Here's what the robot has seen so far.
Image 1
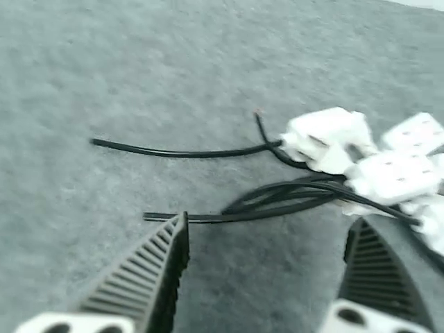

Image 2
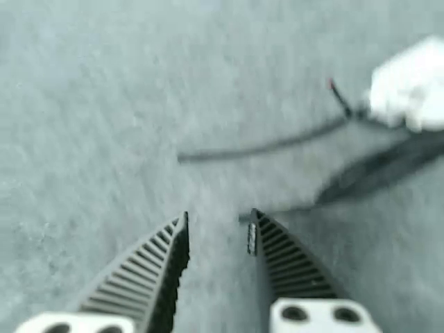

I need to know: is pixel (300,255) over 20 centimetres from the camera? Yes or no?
No
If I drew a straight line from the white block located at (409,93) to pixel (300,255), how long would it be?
Looks like 11.8 centimetres.
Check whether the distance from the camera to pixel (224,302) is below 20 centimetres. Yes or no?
Yes
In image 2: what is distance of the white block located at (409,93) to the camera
Approximately 16.5 centimetres.
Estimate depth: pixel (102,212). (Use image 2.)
I'd estimate 18.5 centimetres.
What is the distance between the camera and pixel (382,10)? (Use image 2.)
Its depth is about 21.4 centimetres.
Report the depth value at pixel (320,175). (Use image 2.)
Approximately 17.0 centimetres.
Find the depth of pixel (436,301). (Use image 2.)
Looks like 13.6 centimetres.
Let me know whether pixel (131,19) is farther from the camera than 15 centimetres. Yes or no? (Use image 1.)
Yes
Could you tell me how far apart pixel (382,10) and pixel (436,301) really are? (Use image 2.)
Roughly 18.4 centimetres in a straight line.
